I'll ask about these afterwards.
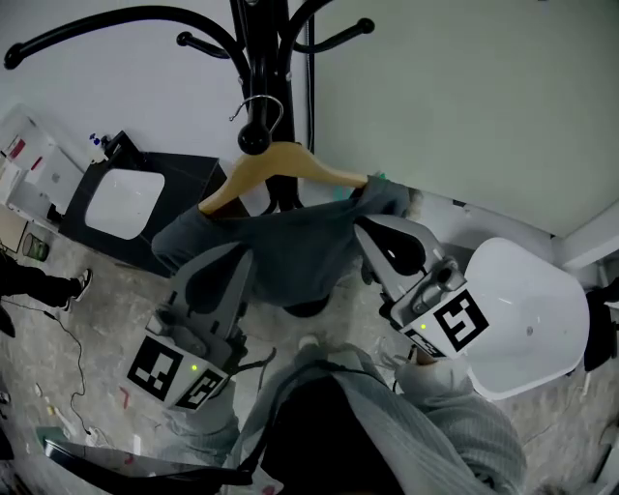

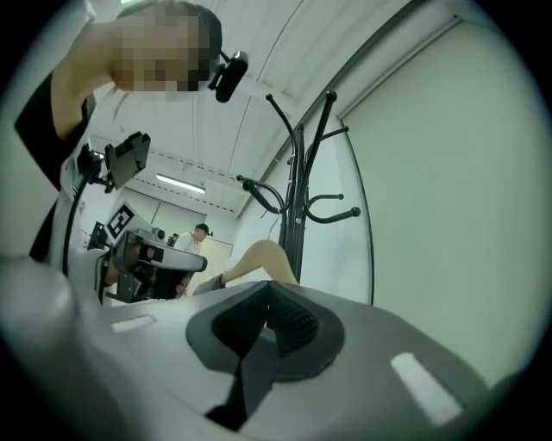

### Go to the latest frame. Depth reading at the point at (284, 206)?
~284 mm.

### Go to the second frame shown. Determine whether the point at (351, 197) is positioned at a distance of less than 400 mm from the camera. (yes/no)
No.

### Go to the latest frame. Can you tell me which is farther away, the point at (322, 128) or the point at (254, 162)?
The point at (254, 162).

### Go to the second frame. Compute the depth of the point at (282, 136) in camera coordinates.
~1411 mm.

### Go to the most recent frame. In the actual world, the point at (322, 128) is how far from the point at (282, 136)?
~1461 mm.

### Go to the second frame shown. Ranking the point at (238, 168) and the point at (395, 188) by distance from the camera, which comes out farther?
The point at (238, 168).

